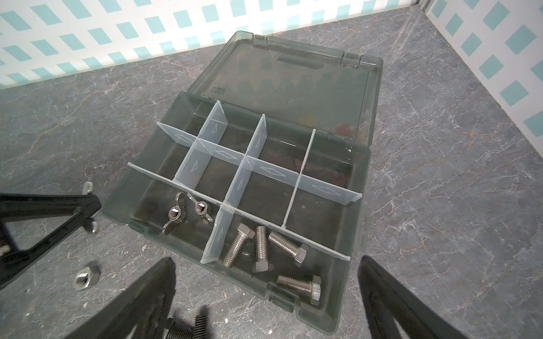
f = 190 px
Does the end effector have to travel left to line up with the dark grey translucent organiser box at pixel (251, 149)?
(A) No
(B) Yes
B

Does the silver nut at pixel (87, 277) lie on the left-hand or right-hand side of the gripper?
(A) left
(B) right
A

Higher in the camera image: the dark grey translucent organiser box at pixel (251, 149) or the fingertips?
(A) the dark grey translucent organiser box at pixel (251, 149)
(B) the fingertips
A

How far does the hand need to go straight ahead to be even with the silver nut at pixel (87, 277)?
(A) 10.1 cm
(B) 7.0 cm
A

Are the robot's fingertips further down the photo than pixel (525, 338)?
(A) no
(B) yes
A

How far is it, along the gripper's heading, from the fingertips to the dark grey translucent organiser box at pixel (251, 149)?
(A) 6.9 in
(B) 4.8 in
A

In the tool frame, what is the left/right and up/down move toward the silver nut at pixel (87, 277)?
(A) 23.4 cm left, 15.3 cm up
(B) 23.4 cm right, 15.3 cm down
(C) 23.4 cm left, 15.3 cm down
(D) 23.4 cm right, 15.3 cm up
C

